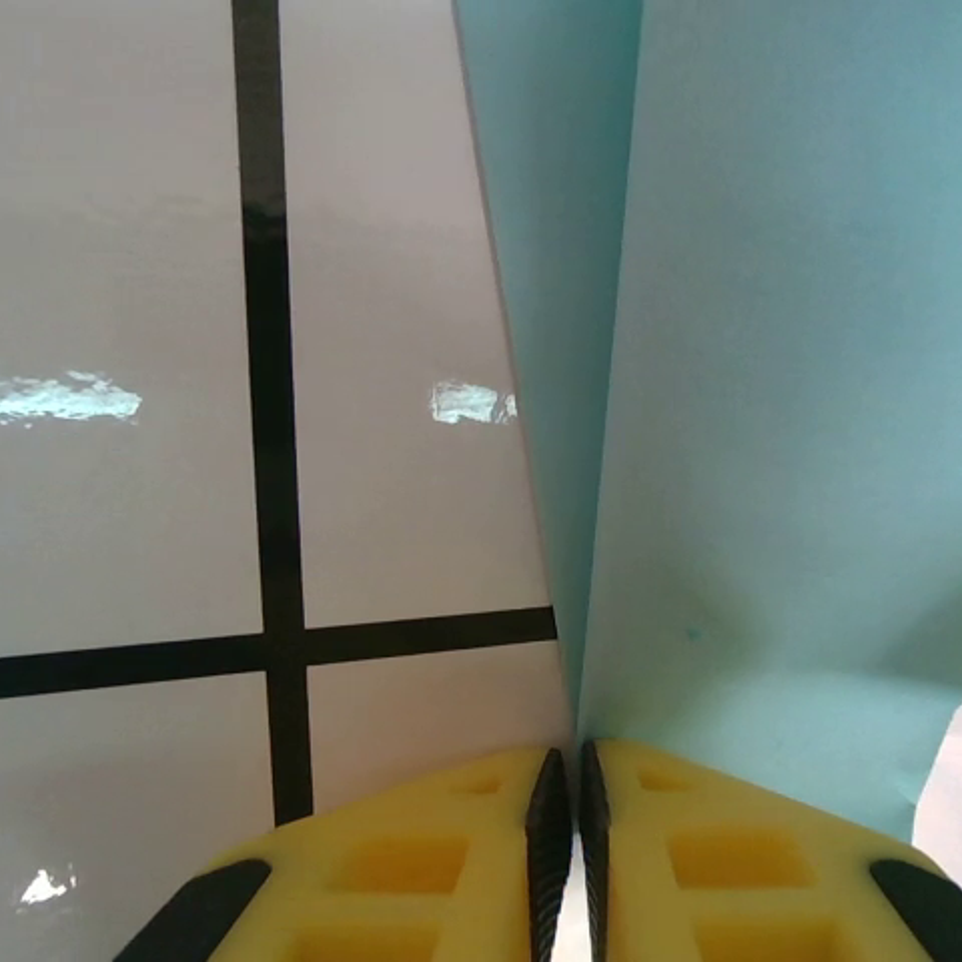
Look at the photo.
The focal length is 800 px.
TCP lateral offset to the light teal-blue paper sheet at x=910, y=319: 4 centimeters to the right
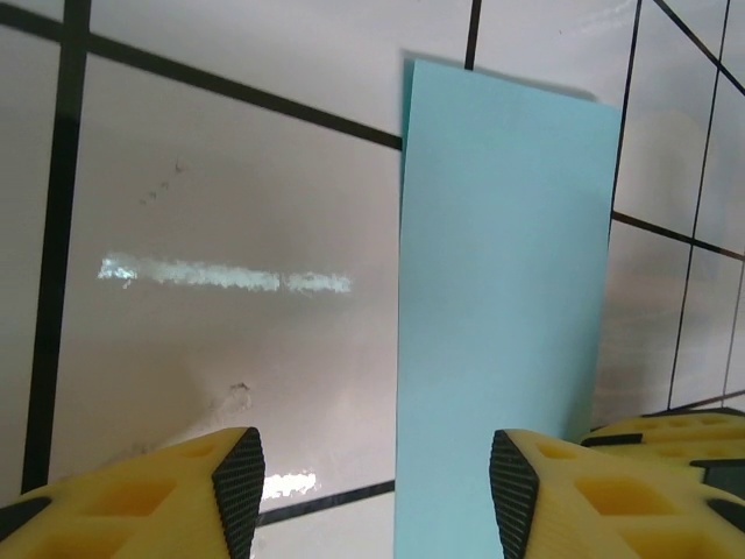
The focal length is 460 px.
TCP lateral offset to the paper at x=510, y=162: 5 centimeters to the right
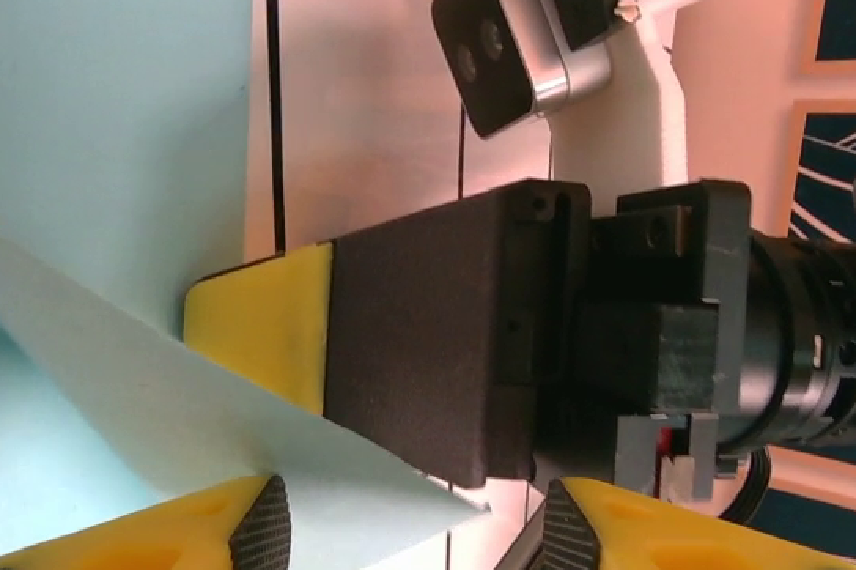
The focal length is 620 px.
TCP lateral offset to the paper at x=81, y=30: 6 centimeters to the left
